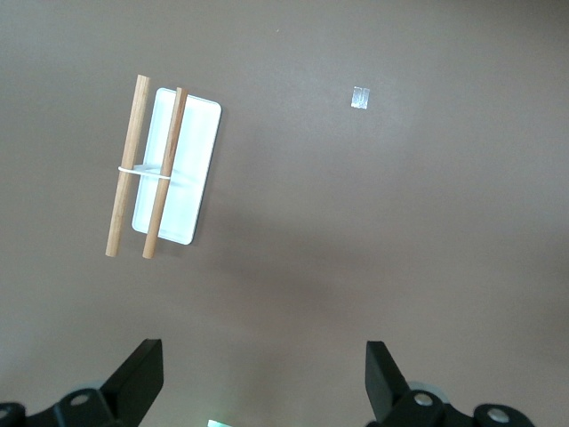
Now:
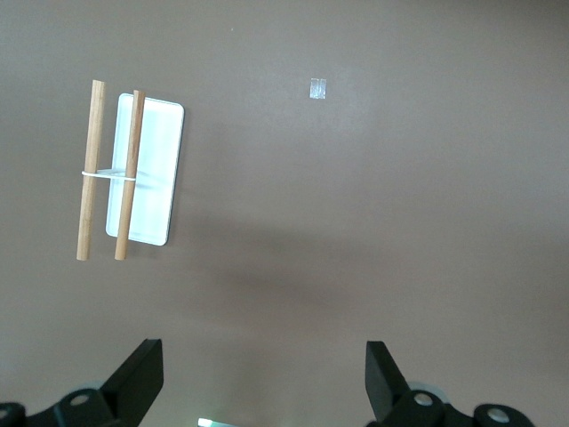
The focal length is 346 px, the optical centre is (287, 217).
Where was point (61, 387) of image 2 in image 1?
[75, 376]
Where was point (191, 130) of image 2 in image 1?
[227, 130]
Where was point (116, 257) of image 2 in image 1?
[144, 255]
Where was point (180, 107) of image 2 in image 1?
[218, 106]
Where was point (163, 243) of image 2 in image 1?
[188, 242]
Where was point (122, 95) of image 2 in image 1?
[160, 90]
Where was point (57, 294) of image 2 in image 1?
[78, 285]
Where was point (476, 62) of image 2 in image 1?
[527, 82]
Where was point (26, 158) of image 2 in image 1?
[58, 146]
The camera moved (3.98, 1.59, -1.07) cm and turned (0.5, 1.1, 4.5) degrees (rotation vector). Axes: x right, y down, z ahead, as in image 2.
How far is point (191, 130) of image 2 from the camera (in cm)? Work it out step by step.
Same point in image 1: (227, 130)
Lens distortion: small
Corrected for the turn = (227, 130) rotated by (-0.5, -1.1, -4.5) degrees = (214, 138)
Shift in x = 214 - 191 = 23 px
Pixels from centre = 214 - 287 = -73 px
Depth = (focal length × move right - pixels from centre × move ahead) / shift = (346 × 3.98 - (-73) × (-1.07)) / 23 = (1377.08 - 78.11) / 23 = 1298.97 / 23 = 56.5 cm
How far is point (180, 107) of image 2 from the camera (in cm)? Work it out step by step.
Same point in image 1: (218, 106)
Lens distortion: small
Corrected for the turn = (218, 106) rotated by (-0.5, -1.1, -4.5) degrees = (203, 115)
Shift in x = 203 - 180 = 23 px
Pixels from centre = 203 - 287 = -84 px
Depth = (focal length × move right - pixels from centre × move ahead) / shift = (346 × 3.98 - (-84) × (-1.07)) / 23 = (1377.08 - 89.88) / 23 = 1287.2 / 23 = 56.0 cm
